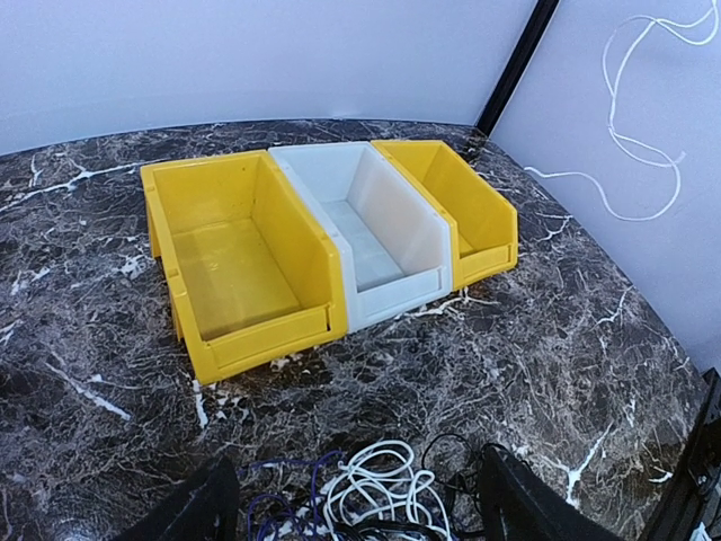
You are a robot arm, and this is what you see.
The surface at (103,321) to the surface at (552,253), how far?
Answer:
Around 56.8 cm.
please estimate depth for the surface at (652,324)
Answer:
Around 49.6 cm.
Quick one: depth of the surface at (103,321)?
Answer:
Around 26.6 cm.
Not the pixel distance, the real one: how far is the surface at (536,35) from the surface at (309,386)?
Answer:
Around 81.6 cm.
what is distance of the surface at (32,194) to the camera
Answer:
Around 32.1 cm.
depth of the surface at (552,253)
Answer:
Around 52.5 cm.
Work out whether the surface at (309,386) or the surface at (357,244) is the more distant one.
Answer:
The surface at (357,244).
